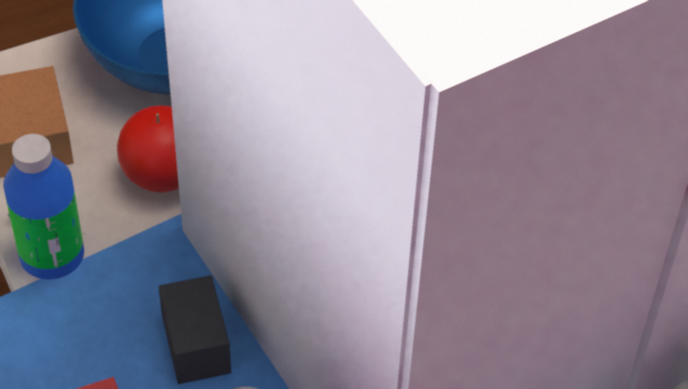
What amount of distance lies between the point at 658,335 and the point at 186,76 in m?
0.403

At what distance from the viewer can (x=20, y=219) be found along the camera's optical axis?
1.305m

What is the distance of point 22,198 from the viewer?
1.287 metres

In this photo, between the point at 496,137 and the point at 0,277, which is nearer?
the point at 496,137

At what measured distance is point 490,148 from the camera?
90.3 centimetres

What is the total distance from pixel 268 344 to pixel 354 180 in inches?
13.91

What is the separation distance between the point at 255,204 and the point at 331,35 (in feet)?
0.931

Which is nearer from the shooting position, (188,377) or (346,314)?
(346,314)

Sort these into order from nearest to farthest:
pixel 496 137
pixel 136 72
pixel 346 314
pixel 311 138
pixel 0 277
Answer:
pixel 496 137 → pixel 311 138 → pixel 346 314 → pixel 136 72 → pixel 0 277

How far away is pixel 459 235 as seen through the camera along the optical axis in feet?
3.130

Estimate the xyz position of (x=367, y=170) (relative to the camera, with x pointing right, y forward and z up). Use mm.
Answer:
(14, 960, 14)

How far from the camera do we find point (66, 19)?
64.64 inches

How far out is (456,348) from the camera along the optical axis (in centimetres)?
105.7

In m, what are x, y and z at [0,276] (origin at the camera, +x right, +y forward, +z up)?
(-0.403, 1.898, -0.097)

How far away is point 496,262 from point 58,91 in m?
0.572

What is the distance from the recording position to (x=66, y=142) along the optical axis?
1419 mm

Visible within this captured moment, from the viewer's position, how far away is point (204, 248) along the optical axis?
1.361 m
